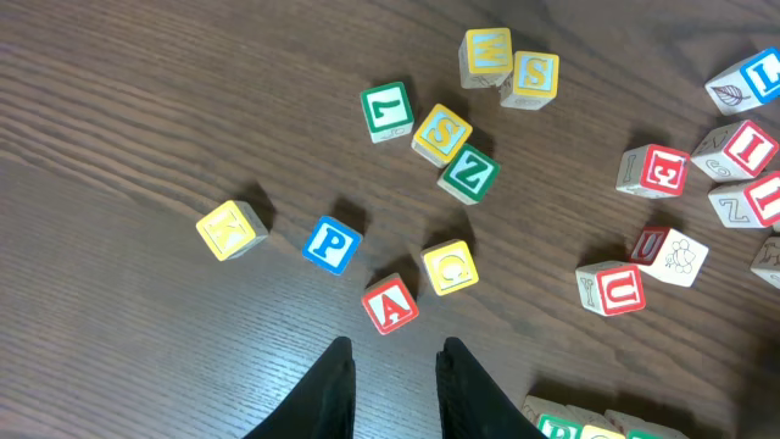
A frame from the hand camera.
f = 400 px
A grasp on the yellow block at pixel [447, 261] requires a jaw opening of about 3.1 cm.
The estimated depth of the yellow block at pixel [447, 261] from the camera is 26.4 cm.
